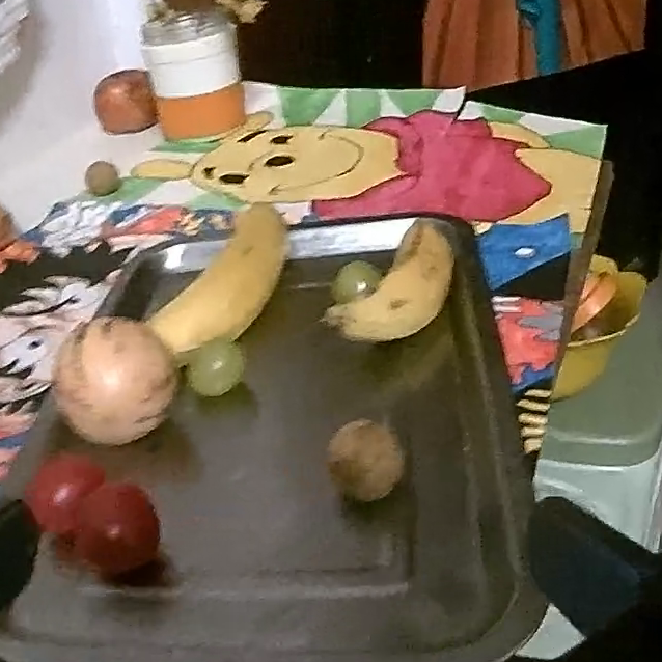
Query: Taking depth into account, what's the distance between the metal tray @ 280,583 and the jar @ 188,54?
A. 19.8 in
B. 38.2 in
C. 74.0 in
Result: A
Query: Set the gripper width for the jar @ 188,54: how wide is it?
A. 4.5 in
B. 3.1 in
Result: B
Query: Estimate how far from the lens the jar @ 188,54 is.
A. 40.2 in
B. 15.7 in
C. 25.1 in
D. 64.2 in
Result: C
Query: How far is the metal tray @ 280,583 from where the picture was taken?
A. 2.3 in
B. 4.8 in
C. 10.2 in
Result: C
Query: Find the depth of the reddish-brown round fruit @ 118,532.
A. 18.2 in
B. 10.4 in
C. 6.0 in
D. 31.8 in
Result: B
